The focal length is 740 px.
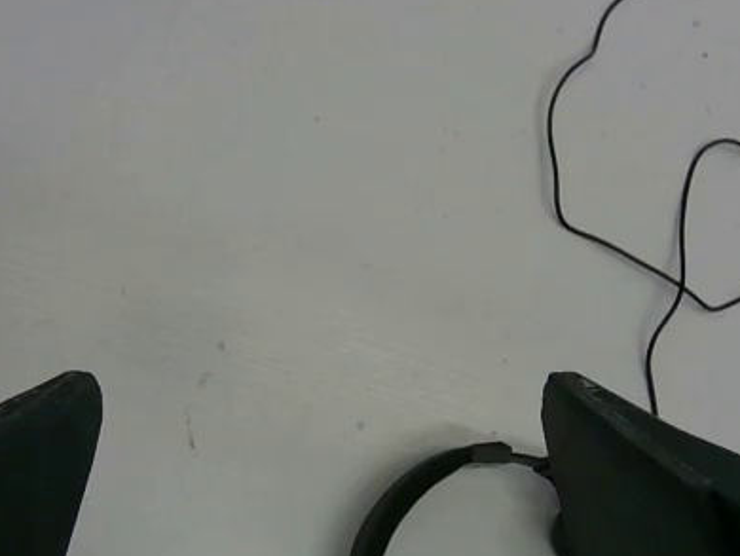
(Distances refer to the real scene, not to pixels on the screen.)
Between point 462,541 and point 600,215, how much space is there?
228mm

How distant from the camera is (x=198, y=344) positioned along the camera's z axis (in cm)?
40.0

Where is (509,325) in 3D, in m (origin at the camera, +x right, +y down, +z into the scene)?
(0.085, 0.029, 0.458)

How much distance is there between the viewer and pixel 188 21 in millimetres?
436

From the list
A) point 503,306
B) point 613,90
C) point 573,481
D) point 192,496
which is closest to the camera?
point 573,481

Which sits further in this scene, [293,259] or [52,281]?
[293,259]

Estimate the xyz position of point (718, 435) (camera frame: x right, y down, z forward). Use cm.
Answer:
(22.8, 10.4, 48.7)

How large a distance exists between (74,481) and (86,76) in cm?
33.0

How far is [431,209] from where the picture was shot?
1.503 ft

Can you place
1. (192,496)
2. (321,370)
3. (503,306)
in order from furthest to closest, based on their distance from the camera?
(503,306)
(321,370)
(192,496)

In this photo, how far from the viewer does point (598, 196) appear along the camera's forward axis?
1.630ft

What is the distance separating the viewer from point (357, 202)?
44.5 cm

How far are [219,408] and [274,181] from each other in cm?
13.4

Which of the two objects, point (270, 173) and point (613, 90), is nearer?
point (270, 173)

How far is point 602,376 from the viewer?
1.542 feet

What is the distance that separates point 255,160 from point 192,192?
4.1 cm

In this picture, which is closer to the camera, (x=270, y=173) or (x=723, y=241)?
(x=270, y=173)

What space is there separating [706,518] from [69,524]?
0.109m

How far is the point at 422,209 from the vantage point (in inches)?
17.97

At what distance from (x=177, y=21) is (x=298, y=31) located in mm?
73

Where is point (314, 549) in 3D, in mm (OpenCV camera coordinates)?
(-30, 147, 396)

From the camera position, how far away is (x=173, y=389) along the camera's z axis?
0.391 metres

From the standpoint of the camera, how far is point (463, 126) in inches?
18.79
